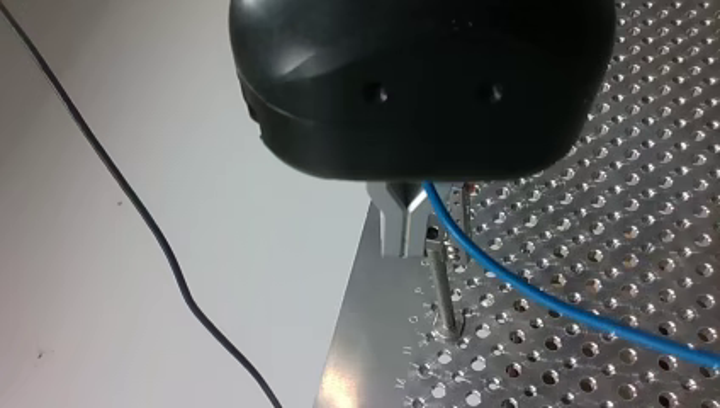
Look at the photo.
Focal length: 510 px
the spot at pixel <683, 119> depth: 36 centimeters
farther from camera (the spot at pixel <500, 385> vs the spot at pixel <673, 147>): The spot at pixel <673, 147>
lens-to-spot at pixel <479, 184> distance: 36 centimeters
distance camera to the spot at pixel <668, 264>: 31 centimeters
